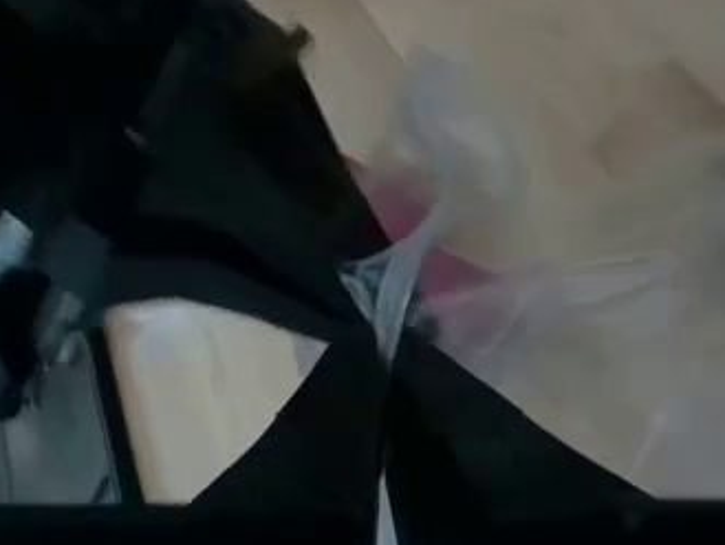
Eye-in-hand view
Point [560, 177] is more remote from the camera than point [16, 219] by 133 mm.
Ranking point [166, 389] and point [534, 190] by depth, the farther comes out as point [166, 389].
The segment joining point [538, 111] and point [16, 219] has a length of 205 mm.
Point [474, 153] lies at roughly 310 mm from the camera.
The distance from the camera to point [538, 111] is 282 mm.
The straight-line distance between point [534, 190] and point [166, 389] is 407 mm.
